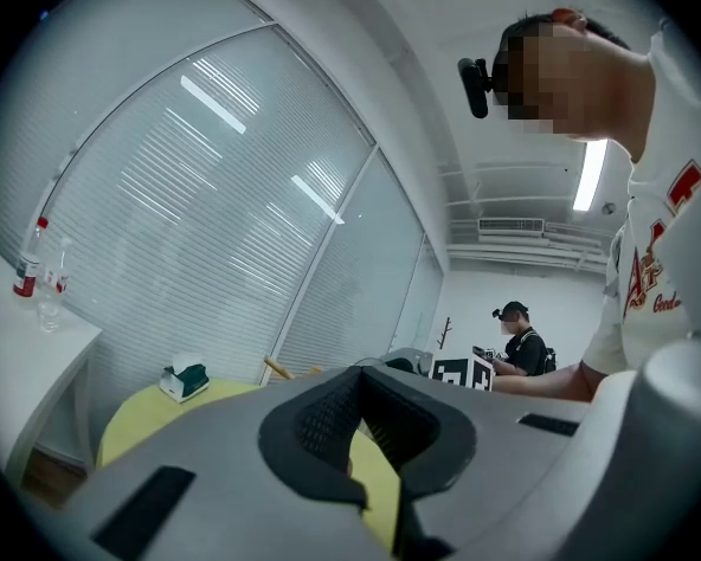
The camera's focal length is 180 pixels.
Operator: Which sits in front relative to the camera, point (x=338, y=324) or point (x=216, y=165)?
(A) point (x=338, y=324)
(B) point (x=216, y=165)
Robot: (B)
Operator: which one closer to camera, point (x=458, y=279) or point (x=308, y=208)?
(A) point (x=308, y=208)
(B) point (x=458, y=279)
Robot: (A)
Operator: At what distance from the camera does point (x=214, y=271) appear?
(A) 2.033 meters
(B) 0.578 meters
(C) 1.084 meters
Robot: (B)
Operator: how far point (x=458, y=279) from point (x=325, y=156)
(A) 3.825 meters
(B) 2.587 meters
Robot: (B)
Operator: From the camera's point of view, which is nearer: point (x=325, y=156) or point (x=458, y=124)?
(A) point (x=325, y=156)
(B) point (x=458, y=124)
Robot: (A)
